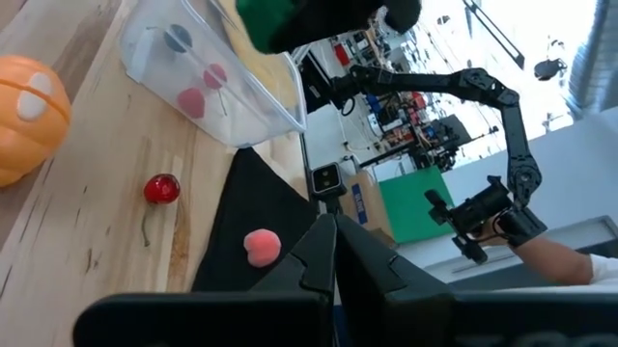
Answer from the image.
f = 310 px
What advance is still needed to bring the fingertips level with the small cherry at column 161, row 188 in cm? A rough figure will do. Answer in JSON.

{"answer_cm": 10}

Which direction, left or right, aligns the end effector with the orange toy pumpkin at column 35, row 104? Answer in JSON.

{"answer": "left"}

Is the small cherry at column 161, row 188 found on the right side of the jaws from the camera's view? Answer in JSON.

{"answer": false}

